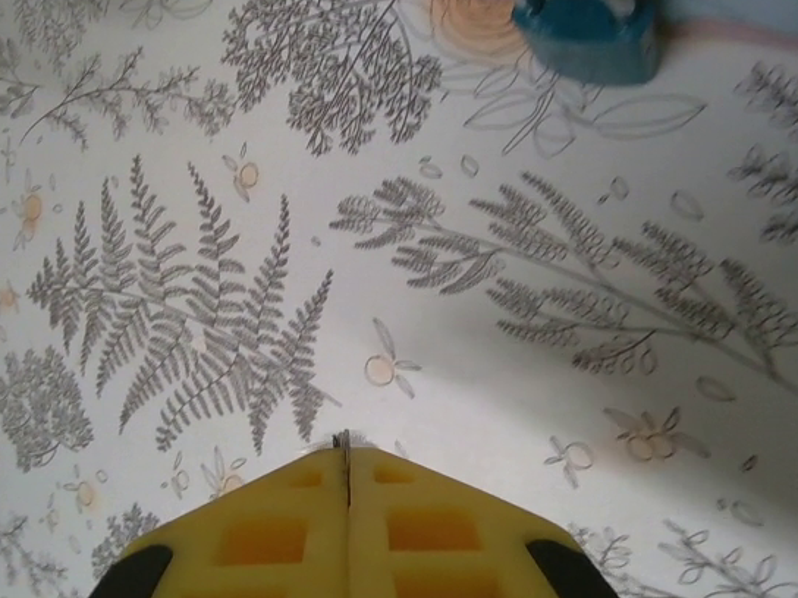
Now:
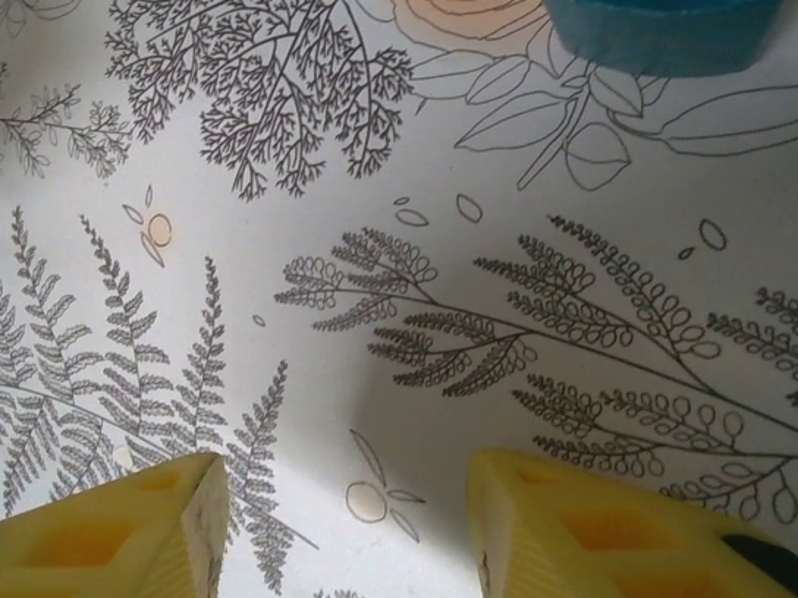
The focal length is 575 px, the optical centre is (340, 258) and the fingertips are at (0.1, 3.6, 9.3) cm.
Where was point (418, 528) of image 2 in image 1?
[414, 387]
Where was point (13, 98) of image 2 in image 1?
[145, 74]
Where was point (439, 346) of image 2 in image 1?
[441, 259]
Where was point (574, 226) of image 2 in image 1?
[536, 180]
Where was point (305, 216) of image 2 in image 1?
[357, 168]
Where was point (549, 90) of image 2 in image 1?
[528, 90]
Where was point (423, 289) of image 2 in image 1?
[434, 220]
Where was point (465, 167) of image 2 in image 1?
[470, 139]
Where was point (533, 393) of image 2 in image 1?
[499, 291]
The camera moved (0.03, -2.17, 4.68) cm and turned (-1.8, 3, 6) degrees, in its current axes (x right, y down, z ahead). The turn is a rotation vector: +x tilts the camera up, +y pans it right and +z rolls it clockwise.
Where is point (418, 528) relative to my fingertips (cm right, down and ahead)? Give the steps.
Match in image 1: (414, 387)
Lens distortion: small
Corrected for the turn = (414, 387) rotated by (1.8, -3, -6) degrees = (395, 361)
Disparity in y = 361 - 528 = -167 px
Pixels from centre = 361 - 258 = 103 px
Depth = (focal length × move down - pixels from centre × move ahead) / disparity = (575 × (-2.17) - 103 × 4.68) / (-167) = (-1247.75 - 482.04) / (-167) = -1729.79 / (-167) = 10.4 cm
Right of the camera = (x - centre x) × depth / focal length = (418 - 340) × 10.4 / 575 = 1.4 cm
Down from the camera = (y - centre y) × depth / focal length = (528 - 258) × 10.4 / 575 = 4.9 cm
Offset = (right, down, depth) - fingertips = (1.4, 4.9, 10.4) - (0.1, 3.6, 9.3) = (1.3, 1.3, 1.1) cm
Between the fingers? maybe
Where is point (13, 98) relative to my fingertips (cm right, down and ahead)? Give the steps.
Match in image 1: (145, 74)
Lens distortion: small
Corrected for the turn = (145, 74) rotated by (1.8, -3, -6) degrees = (89, 74)
Disparity in x = 89 - 13 = 76 px
Pixels from centre = 89 - 340 = -251 px
Depth = (focal length × move right - pixels from centre × move ahead) / disparity = (575 × 0.03 - (-251) × 4.68) / 76 = (17.25 - (-1174.68)) / 76 = 1191.93 / 76 = 15.7 cm
Right of the camera = (x - centre x) × depth / focal length = (13 - 340) × 15.7 / 575 = -8.9 cm
Down from the camera = (y - centre y) × depth / focal length = (98 - 258) × 15.7 / 575 = -4.4 cm
Offset = (right, down, depth) - fingertips = (-8.9, -4.4, 15.7) - (0.1, 3.6, 9.3) = (-9.0, -8.0, 6.4) cm
Between the fingers? no
